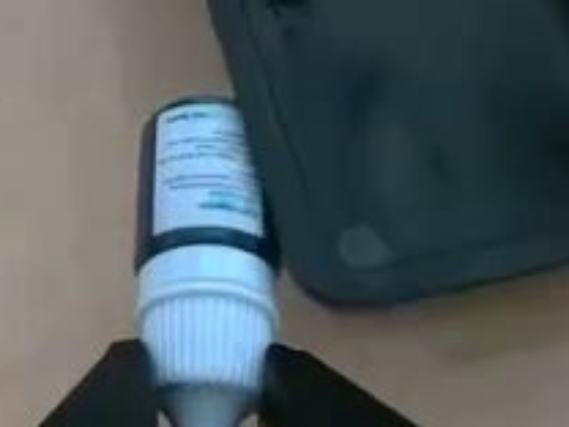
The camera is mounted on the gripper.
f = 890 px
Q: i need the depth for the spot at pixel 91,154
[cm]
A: around 17 centimeters
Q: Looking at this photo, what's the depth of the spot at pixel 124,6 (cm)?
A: around 19 centimeters
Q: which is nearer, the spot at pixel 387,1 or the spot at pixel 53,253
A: the spot at pixel 53,253
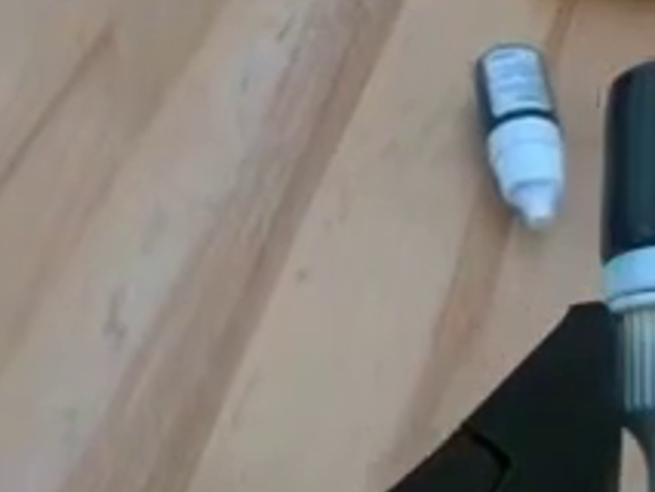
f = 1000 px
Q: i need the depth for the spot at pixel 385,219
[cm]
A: around 24 centimeters
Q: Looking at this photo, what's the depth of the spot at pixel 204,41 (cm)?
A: around 28 centimeters
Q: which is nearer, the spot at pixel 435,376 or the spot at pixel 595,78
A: the spot at pixel 435,376
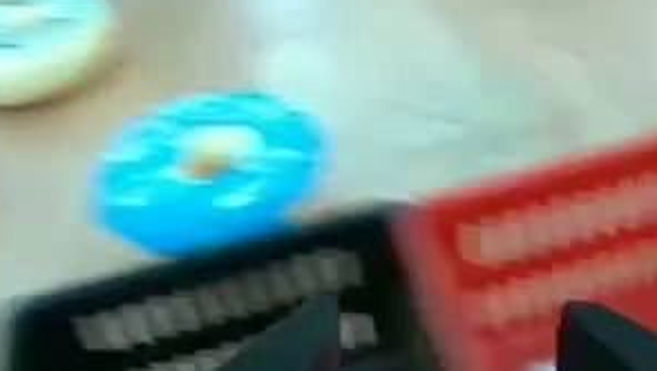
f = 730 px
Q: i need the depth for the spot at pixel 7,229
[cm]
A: around 30 centimeters
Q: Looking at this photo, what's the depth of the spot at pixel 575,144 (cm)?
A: around 28 centimeters
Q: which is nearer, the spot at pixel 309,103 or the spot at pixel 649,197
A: the spot at pixel 649,197
